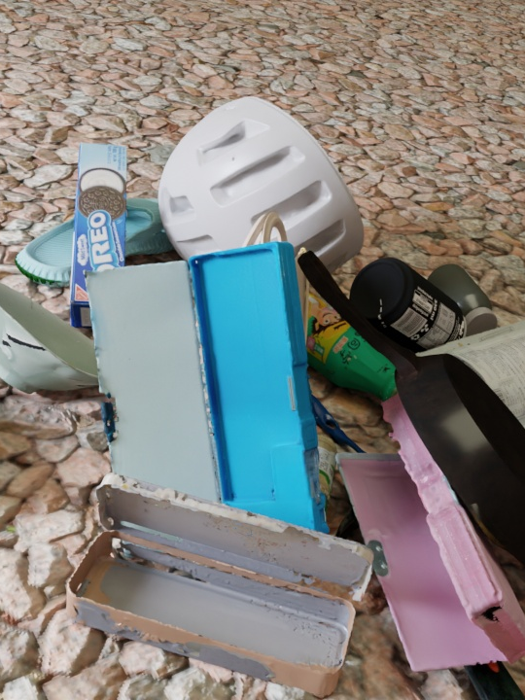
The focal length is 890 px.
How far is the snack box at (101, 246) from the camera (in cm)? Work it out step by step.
Edges: (99, 143), (89, 328)
Physical size ~ 20.9 cm
Size in the image = sqrt((99 - 89)**2 + (328 - 143)**2) = 185 px
Distance = focal length * physical size / size in the image = 890 * 20.9 / 185 = 100.5 cm
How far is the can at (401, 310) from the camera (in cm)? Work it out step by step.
Edges: (365, 266), (461, 338)
Physical size ~ 13.3 cm
Size in the image = sqrt((461 - 365)**2 + (338 - 266)**2) = 120 px
Distance = focal length * physical size / size in the image = 890 * 13.3 / 120 = 98.6 cm
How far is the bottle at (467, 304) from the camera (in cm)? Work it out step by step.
Edges: (442, 265), (486, 331)
Physical size ~ 9.9 cm
Size in the image = sqrt((486 - 442)**2 + (331 - 265)**2) = 79 px
Distance = focal length * physical size / size in the image = 890 * 9.9 / 79 = 111.5 cm
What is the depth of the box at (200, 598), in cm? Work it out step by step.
Edges: (87, 547), (353, 629)
Physical size ~ 20.9 cm
Size in the image = sqrt((353 - 87)**2 + (629 - 547)**2) = 278 px
Distance = focal length * physical size / size in the image = 890 * 20.9 / 278 = 66.9 cm
